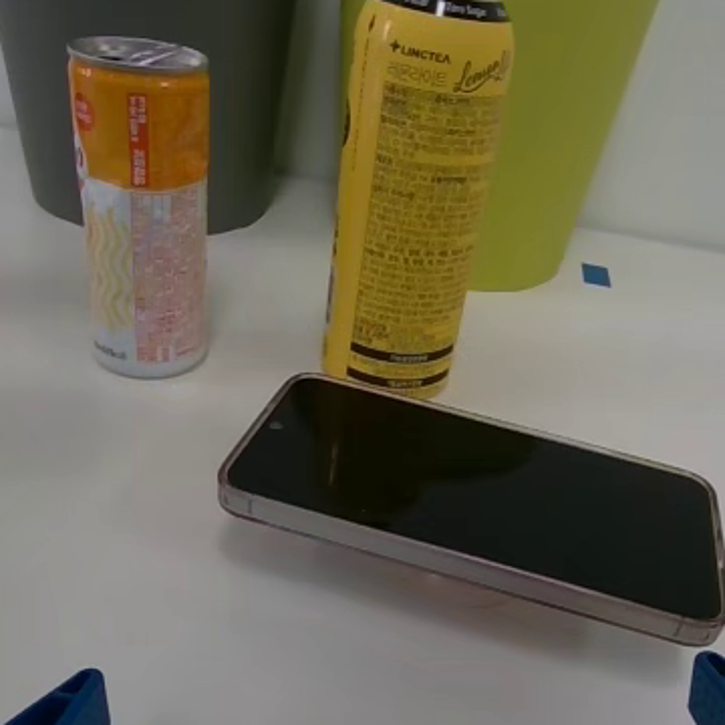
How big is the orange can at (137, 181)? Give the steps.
Real size ≈ 13.9 cm
Edge pixels: (137, 39), (137, 377)
Apparent size = 377 - 39 = 338 px
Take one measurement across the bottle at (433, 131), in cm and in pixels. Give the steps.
Real size ≈ 6.1 cm
Edge pixels: (346, 114), (496, 144)
Apparent size = √((496 - 346)² + (144 - 114)²) = 153 px
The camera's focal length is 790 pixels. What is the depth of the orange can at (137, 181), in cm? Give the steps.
Distance = focal length × real size / apparent size = 790 × 13.9 / 338 = 32.5 cm
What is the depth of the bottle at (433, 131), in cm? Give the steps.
Distance = focal length × real size / apparent size = 790 × 6.1 / 153 = 31.5 cm
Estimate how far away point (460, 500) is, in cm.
25.8
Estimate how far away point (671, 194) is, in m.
0.628
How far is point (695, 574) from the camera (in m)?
0.244
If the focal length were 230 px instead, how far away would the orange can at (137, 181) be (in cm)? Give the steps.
Distance = focal length × real size / apparent size = 230 × 13.9 / 338 = 9.5 cm
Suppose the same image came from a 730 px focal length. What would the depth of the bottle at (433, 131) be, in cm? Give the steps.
Distance = focal length × real size / apparent size = 730 × 6.1 / 153 = 29.1 cm
